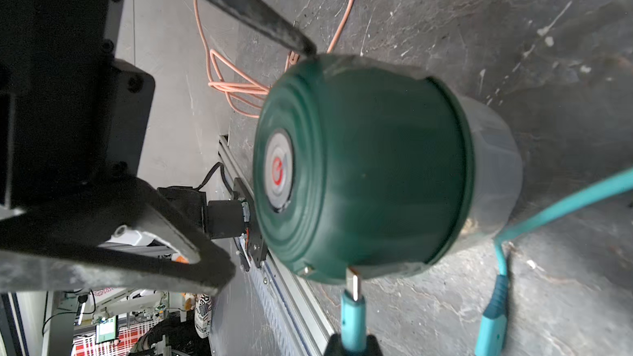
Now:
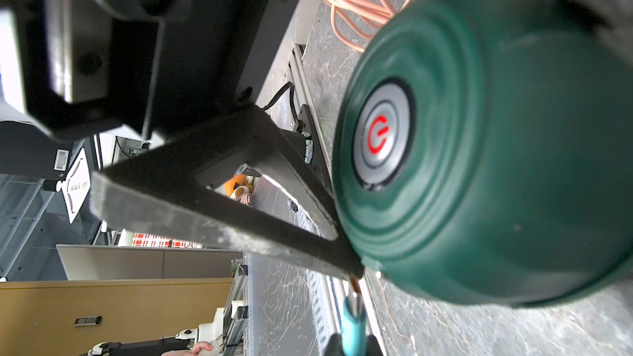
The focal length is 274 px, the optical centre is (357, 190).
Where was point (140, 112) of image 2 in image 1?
moved
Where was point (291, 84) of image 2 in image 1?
[220, 164]
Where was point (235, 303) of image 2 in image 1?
out of view
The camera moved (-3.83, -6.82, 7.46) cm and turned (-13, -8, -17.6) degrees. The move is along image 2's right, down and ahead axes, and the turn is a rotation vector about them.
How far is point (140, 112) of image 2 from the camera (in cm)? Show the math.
In image 1: it moved, so can't triangulate
Estimated depth ≈ 8.1 cm
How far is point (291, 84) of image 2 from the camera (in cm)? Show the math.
In image 1: (220, 164)
Lens distortion: small, but non-square pixels can throw off triangulation
Estimated depth ≈ 53.8 cm
